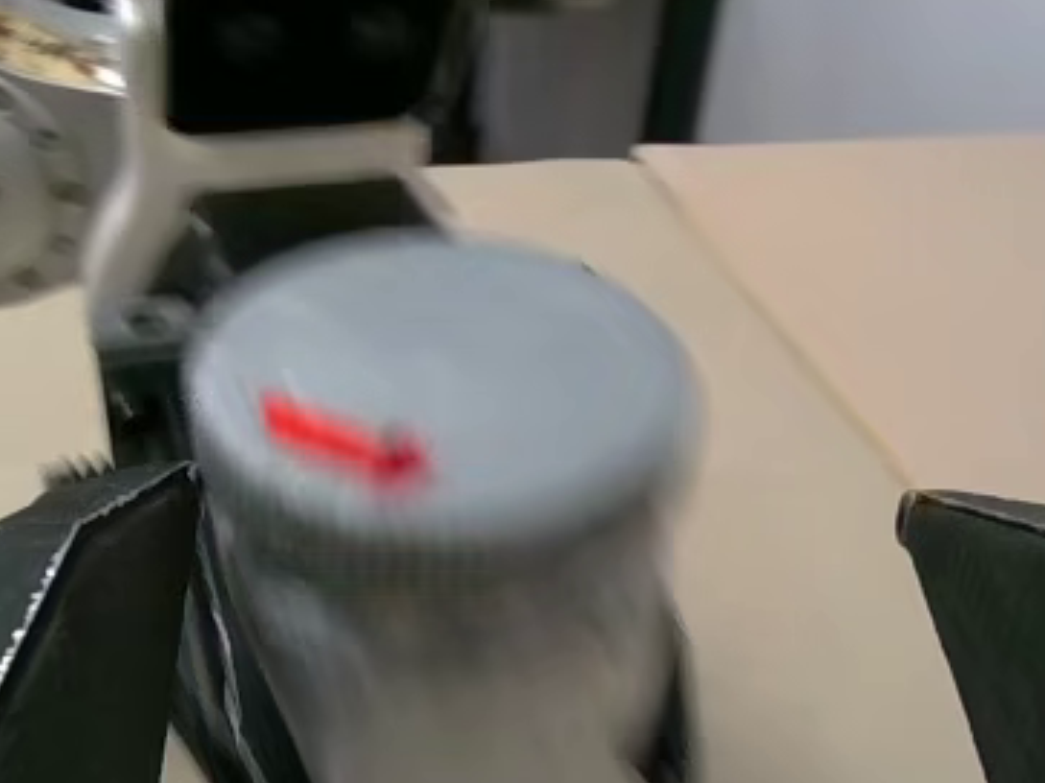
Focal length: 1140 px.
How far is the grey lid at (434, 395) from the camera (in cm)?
10.2
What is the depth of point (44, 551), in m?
0.074
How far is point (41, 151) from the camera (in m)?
0.222
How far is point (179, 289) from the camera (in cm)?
17.0
